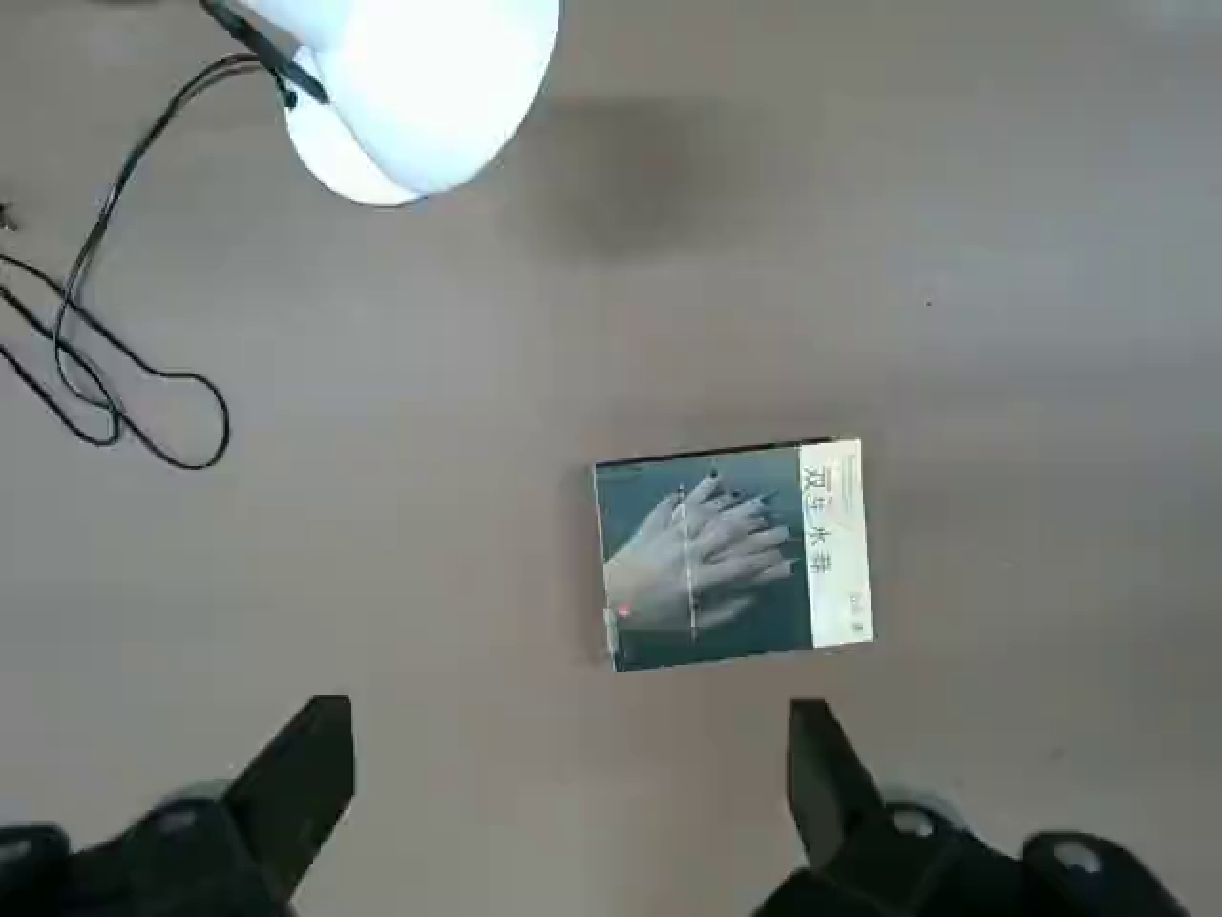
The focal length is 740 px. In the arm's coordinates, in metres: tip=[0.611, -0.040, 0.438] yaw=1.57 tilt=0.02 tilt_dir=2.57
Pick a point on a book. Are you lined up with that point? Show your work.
Book: at (736, 553)
Spot straight below the gripper: (606, 477)
Offset right in the image ≈ 0.100 m
Offset up in the image ≈ -0.061 m
Image right, in the arm's axes = (cos(yaw), sin(yaw)) = (cos(1.57), sin(1.57)) = (0.001, 1.000)
Image up, in the arm's axes = (-sin(yaw), cos(yaw)) = (-1.000, 0.001)
Move = offset right × image right + offset up × image up = 0.100 × (0.001, 1.000) + (-0.061) × (-1.000, 0.001) = (0.061, 0.100) m
New position = tip + move = (0.611, -0.040) + (0.061, 0.100) = (0.672, 0.060) m
Distance to move = √(0.061² + 0.100²) = 0.117 m
Lined up (within 0.02 m)? 0.117 ≥ 0.02, so no
